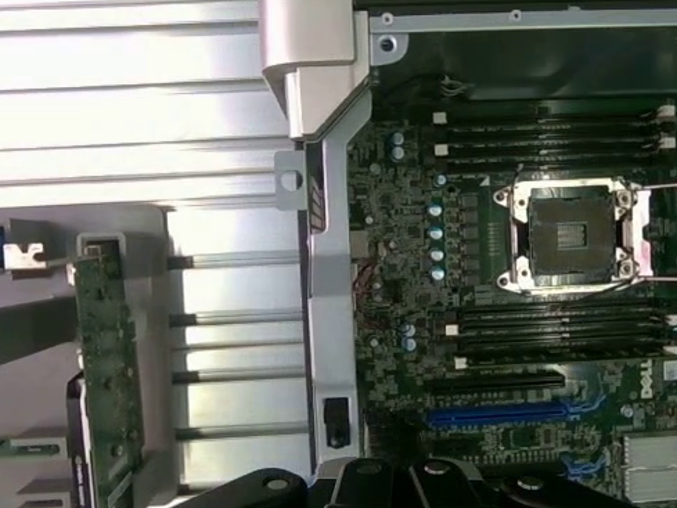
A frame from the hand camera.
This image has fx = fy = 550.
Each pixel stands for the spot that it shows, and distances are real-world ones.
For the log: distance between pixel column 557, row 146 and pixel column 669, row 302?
roughly 13 cm

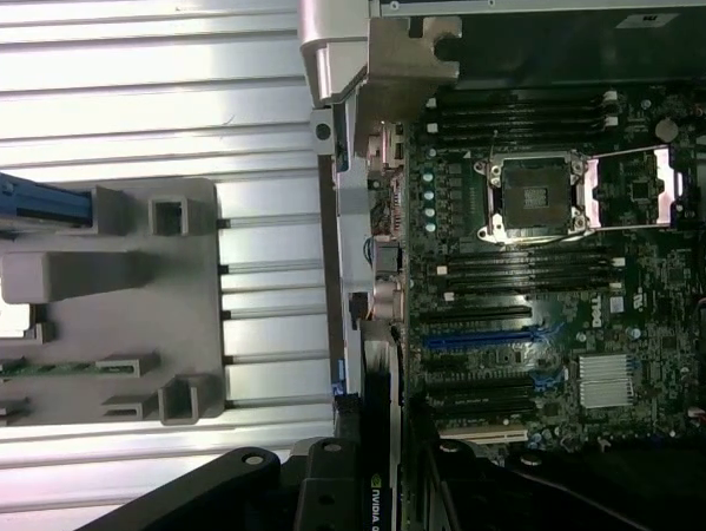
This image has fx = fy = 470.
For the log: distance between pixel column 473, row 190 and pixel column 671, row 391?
roughly 25 cm

